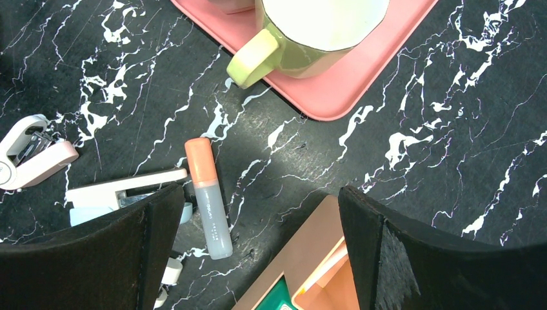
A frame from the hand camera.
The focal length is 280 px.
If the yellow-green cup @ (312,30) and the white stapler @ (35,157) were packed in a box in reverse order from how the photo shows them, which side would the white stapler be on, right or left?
right
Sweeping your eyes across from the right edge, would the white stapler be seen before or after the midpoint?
after
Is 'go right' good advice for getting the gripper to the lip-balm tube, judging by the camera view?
no
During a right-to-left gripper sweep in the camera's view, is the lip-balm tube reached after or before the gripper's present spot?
after
